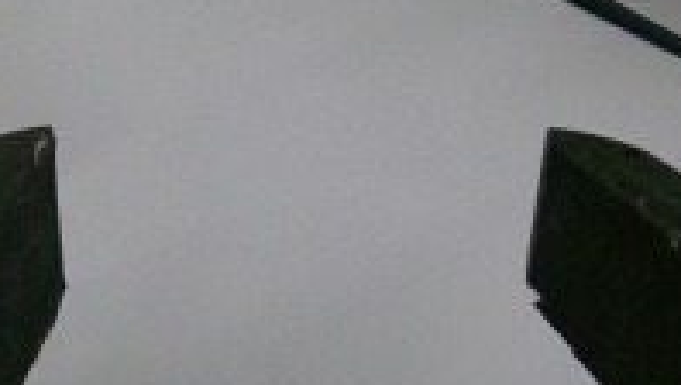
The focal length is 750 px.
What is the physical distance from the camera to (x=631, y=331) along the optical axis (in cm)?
8.9

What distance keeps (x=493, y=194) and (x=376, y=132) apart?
41 millimetres

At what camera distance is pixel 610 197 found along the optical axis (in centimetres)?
9.2

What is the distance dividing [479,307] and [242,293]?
6.4cm

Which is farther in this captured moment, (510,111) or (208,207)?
(510,111)

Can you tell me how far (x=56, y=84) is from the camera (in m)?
0.23

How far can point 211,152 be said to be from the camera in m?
0.22

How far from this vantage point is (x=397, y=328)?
194 mm

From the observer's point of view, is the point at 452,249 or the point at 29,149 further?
the point at 452,249

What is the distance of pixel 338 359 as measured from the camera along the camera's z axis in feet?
0.60

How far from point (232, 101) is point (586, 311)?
6.38 inches

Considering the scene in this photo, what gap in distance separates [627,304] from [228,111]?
16.5 centimetres

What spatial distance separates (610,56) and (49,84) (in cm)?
21.7

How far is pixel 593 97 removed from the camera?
0.943 feet

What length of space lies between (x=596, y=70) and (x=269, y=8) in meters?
0.13

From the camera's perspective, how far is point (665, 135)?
0.28 metres

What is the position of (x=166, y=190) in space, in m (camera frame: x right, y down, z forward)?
(-0.049, -0.001, 0.206)

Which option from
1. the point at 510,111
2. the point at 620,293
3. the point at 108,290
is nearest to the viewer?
the point at 620,293

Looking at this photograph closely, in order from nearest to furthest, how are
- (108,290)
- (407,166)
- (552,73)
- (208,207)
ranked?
(108,290), (208,207), (407,166), (552,73)

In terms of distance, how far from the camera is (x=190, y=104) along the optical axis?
233 mm

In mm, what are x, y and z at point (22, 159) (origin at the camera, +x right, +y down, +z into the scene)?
(-40, -4, 89)

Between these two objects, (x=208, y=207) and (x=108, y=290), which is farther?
(x=208, y=207)

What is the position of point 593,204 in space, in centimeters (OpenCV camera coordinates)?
(3.0, 0.1, 9.5)
